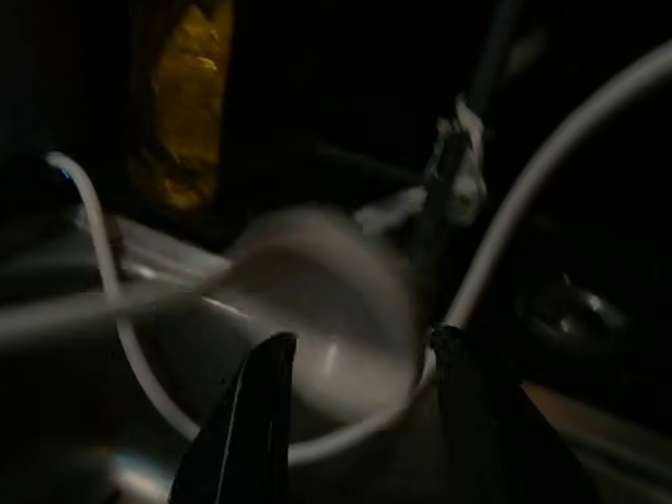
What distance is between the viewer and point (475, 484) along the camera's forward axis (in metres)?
0.080

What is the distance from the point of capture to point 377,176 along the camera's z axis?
44.0 centimetres

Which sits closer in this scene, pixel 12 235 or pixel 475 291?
pixel 475 291

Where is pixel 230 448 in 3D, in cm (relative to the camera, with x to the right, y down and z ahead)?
(-1.4, 2.5, 7.5)

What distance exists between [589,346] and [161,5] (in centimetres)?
36.8

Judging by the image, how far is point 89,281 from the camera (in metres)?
0.409

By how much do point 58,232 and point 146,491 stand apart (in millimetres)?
218

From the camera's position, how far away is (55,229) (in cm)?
42.4

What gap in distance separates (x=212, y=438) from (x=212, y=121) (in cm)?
36.6

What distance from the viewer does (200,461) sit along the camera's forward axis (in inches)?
2.88

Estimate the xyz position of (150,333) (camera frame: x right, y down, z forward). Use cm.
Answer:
(-13.5, 5.9, 41.6)

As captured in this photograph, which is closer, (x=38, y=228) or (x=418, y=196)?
(x=418, y=196)

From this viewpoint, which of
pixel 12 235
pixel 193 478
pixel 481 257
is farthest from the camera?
pixel 12 235

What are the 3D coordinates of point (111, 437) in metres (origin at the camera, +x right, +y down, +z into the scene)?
(-0.183, 0.150, 0.463)

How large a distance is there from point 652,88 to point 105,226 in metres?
0.349

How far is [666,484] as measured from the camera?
33.1 cm

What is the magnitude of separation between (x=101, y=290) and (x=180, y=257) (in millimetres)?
61

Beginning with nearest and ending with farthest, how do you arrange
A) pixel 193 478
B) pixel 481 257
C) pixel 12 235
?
pixel 193 478 < pixel 481 257 < pixel 12 235

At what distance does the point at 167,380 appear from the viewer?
1.362 ft

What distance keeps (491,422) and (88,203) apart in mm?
394

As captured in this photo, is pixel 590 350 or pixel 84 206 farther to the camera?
pixel 84 206

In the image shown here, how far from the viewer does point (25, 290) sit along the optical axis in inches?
15.38

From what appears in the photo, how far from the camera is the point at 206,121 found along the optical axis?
1.369 feet
